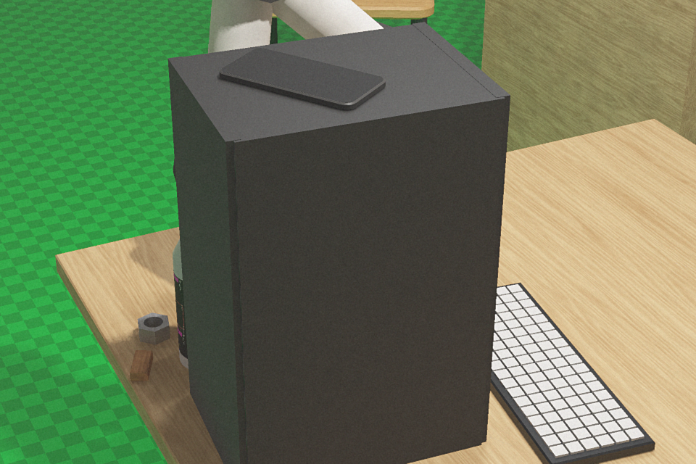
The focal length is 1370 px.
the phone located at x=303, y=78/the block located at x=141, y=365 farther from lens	block
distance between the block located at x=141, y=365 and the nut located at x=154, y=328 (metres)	0.07
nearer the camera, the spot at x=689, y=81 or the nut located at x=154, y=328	nut located at x=154, y=328
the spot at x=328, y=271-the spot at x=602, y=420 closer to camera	spot at x=328, y=271
